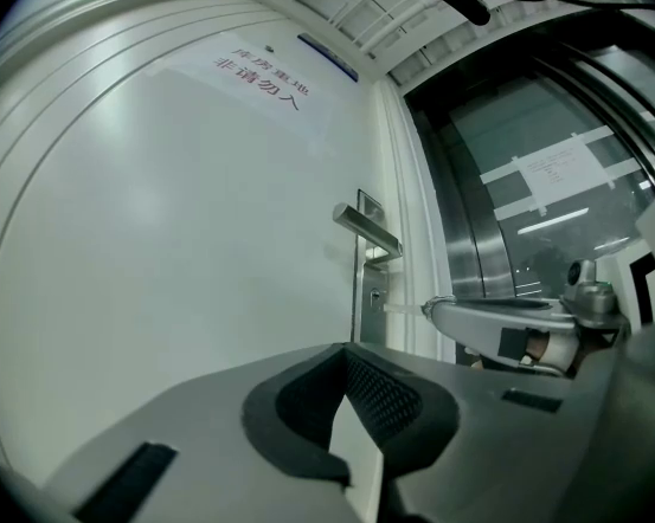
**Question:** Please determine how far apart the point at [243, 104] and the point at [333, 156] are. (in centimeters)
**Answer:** 17.6 centimeters

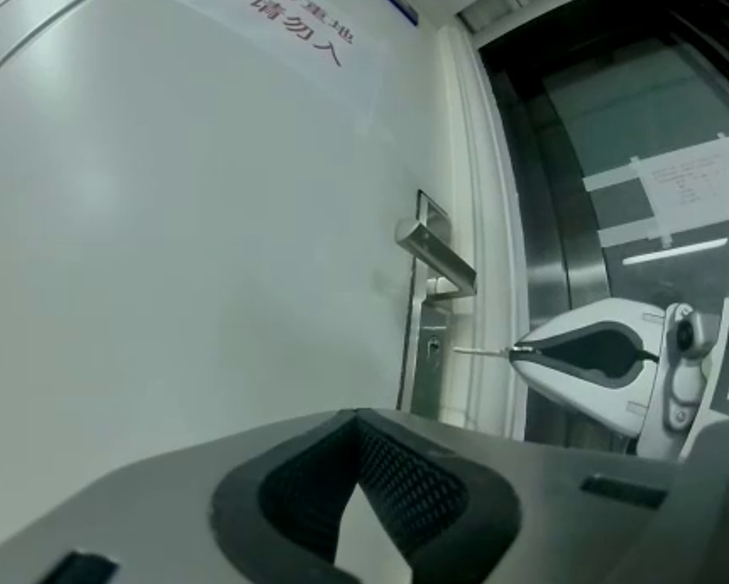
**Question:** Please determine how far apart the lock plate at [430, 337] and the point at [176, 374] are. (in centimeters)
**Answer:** 24.2 centimeters

